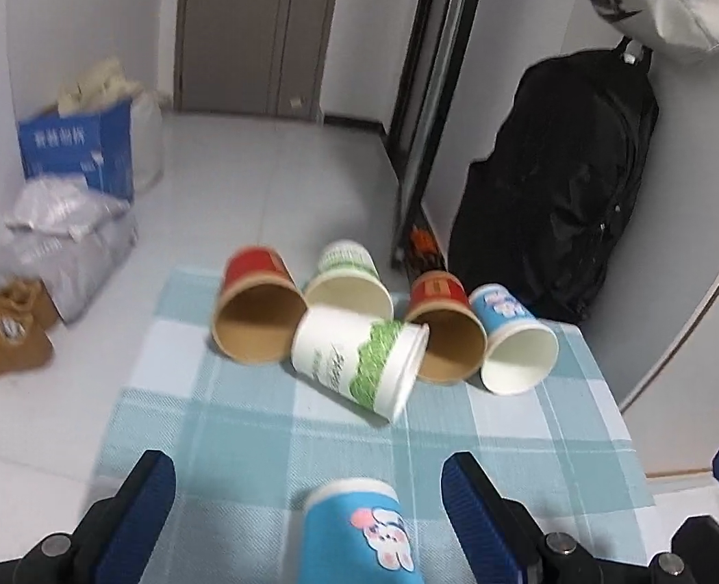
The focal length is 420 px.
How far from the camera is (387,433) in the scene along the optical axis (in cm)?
28.2

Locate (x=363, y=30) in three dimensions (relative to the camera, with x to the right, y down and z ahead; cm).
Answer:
(6.7, -145.1, 201.0)

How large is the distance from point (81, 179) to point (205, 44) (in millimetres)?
1489

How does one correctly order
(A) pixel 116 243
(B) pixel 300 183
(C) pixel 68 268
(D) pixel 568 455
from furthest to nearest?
(B) pixel 300 183, (A) pixel 116 243, (C) pixel 68 268, (D) pixel 568 455

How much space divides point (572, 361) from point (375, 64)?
2.21 metres

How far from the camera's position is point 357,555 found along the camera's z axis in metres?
0.15

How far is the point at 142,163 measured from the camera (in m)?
1.27

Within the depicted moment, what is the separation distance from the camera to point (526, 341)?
33.2 centimetres

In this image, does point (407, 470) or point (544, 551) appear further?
point (407, 470)

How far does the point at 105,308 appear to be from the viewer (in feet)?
2.84

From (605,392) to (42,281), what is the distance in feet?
3.34

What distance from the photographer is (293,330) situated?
0.32m

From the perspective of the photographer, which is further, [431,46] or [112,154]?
[431,46]

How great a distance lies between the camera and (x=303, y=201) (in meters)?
1.48

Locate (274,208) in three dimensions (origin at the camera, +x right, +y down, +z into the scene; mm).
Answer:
(-280, -288, 1396)

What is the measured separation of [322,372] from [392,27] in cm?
231.1

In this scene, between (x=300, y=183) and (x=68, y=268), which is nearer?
(x=68, y=268)

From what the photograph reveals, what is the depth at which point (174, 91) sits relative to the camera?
6.862ft

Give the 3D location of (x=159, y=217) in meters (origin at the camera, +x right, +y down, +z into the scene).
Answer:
(-0.625, -0.254, 1.222)

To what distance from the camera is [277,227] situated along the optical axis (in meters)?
1.30

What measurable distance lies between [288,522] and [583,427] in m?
0.27

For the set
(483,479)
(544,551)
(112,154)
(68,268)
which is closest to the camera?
(544,551)

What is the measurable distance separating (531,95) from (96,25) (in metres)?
1.57
